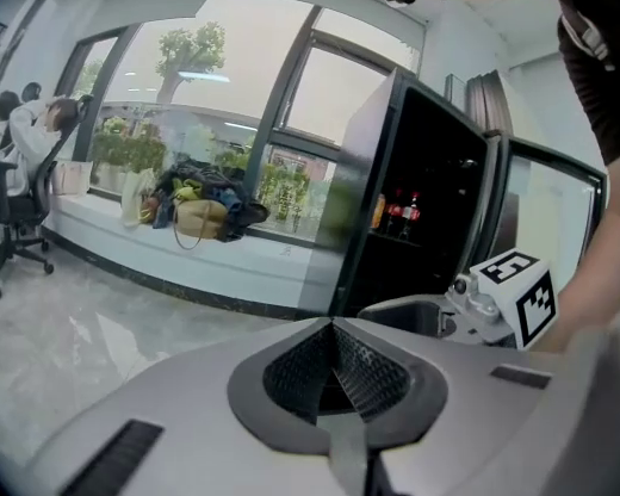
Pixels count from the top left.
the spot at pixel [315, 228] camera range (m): 1.231
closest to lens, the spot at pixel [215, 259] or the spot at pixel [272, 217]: spot at pixel [215, 259]
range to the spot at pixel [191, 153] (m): 1.010
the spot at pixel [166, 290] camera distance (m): 0.927
